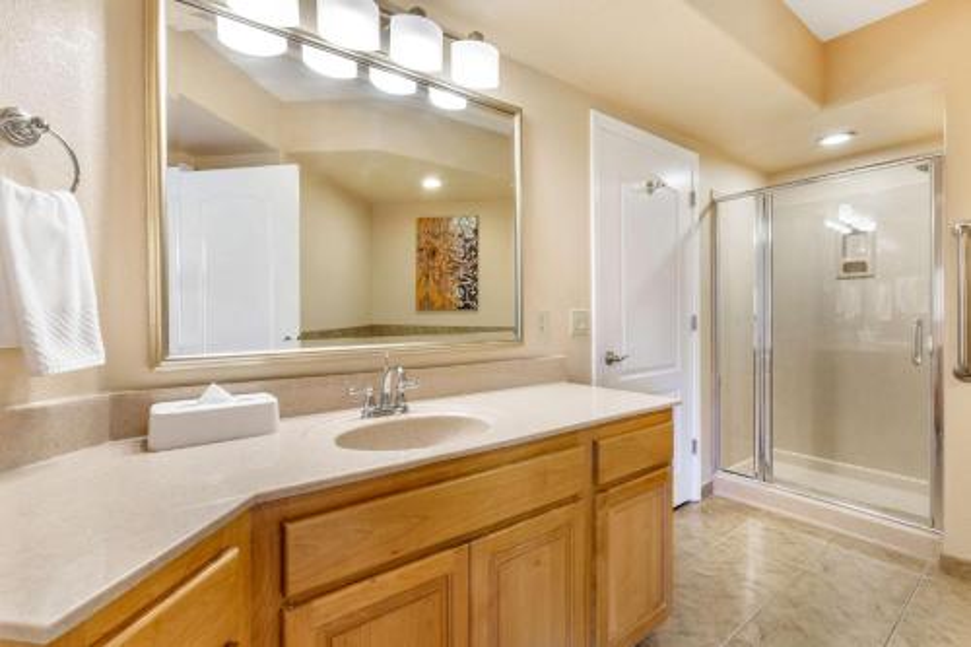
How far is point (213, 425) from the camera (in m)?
1.059
